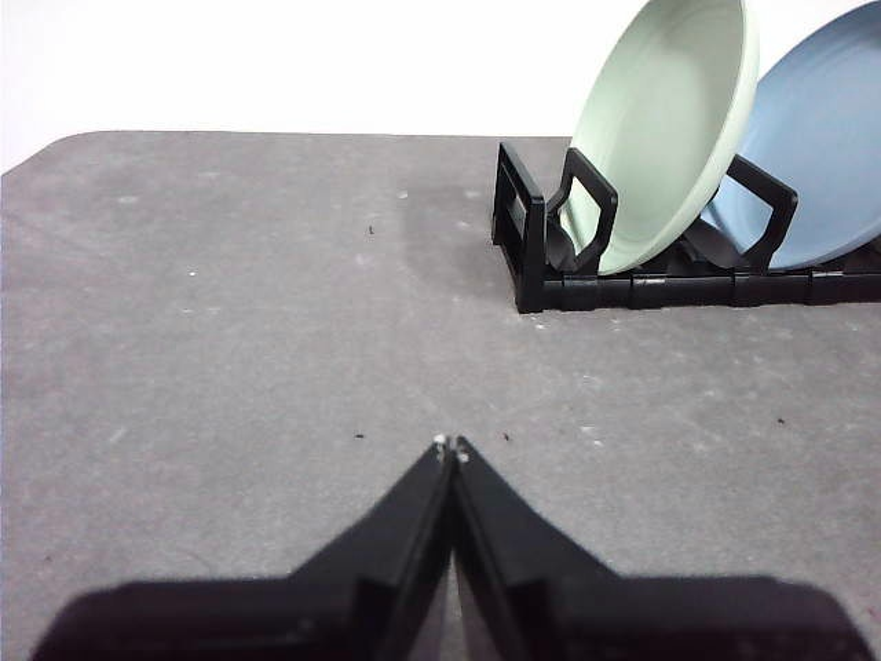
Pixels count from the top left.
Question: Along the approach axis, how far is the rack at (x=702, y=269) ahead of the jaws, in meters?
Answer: 0.318 m.

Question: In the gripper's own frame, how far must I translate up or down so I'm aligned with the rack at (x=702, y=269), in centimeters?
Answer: 4.3 cm down.

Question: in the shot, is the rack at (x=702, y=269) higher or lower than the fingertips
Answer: Higher.

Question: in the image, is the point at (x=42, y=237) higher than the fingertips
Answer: Yes.

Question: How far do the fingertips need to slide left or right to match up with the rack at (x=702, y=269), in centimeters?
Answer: 17.9 cm to the right.

